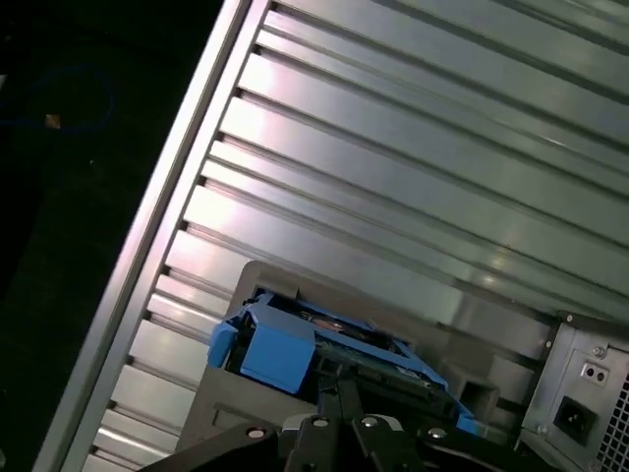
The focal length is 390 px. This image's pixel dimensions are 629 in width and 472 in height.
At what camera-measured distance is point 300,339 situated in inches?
6.39

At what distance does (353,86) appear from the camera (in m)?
0.324

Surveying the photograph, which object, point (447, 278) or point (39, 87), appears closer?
point (447, 278)

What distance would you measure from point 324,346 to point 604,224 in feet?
0.949

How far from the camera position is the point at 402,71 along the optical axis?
1.063 ft

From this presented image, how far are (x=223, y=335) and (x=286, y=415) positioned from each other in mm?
183

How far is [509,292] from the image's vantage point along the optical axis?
0.322m

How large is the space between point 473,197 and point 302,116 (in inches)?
6.20

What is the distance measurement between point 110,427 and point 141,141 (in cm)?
97.1

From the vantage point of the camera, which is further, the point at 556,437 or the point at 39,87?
the point at 39,87

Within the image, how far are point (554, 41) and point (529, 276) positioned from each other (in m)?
0.200

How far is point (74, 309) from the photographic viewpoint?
110.3cm

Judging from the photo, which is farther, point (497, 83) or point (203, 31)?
point (203, 31)

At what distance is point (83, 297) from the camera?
3.620ft

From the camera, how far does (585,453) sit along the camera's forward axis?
0.863 feet

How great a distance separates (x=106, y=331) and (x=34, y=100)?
3.691 feet

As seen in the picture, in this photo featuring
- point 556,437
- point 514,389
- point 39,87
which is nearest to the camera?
point 556,437

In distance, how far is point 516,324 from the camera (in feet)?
1.056

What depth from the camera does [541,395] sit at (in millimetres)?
311

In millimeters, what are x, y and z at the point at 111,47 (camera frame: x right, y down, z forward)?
(-592, -562, 1119)

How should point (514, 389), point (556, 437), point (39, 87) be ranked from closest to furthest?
point (556, 437), point (514, 389), point (39, 87)

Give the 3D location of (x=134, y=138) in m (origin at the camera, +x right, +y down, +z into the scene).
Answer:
(-0.521, -0.296, 1.113)

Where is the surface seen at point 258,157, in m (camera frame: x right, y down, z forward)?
(-0.046, -0.069, 0.322)
